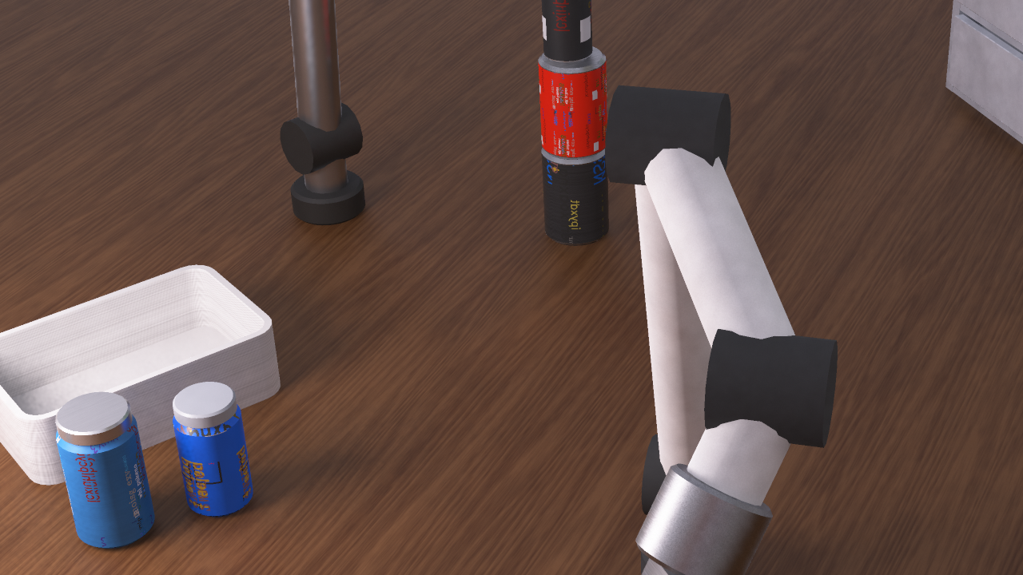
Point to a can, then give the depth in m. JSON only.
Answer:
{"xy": [575, 199], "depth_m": 1.969}

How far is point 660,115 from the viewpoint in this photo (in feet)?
3.803

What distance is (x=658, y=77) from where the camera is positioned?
2.387 metres

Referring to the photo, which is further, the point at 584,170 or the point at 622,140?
the point at 584,170

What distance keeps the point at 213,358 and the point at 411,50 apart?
2.963 ft

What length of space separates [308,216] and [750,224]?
1.695 ft

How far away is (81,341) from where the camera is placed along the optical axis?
5.933ft

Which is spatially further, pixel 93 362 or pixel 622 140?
pixel 93 362

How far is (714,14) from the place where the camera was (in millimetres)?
2564

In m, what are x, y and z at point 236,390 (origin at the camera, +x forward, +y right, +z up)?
(1.743, -0.272, -0.102)

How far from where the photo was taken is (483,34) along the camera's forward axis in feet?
8.335

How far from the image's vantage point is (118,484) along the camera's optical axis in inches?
60.64

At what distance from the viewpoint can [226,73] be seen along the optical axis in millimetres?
2467

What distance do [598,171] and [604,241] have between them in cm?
9.2

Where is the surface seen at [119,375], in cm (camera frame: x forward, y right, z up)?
(181.3, -40.4, -9.1)

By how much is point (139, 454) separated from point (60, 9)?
52.58 inches

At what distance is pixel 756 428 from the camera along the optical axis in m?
1.076

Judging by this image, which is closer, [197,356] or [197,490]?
[197,490]
